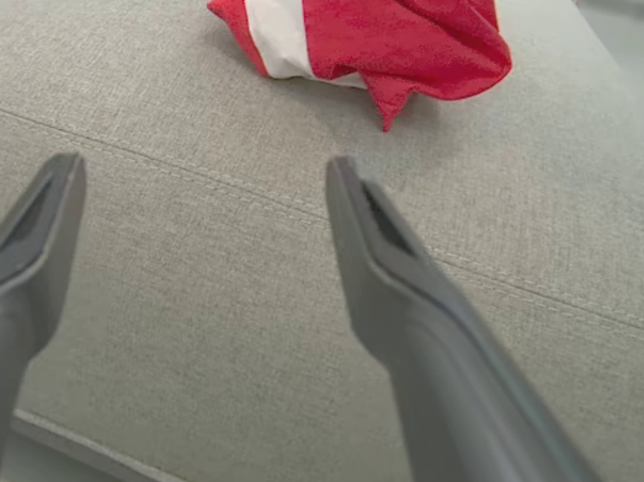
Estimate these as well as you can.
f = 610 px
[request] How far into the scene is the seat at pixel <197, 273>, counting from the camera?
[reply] approx. 310 mm
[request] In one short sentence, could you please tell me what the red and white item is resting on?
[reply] The red and white cloth is lying on a grey fabric surface.
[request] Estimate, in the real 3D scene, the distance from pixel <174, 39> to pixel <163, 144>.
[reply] approx. 89 mm
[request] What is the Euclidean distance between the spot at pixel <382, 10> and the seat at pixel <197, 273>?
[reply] approx. 171 mm
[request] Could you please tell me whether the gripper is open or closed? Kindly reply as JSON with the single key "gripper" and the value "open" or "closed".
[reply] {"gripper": "open"}
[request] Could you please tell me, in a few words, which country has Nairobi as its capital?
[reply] Kenya
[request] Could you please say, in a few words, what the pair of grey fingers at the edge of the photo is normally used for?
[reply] Grasping and holding objects
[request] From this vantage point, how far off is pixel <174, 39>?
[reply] approx. 356 mm
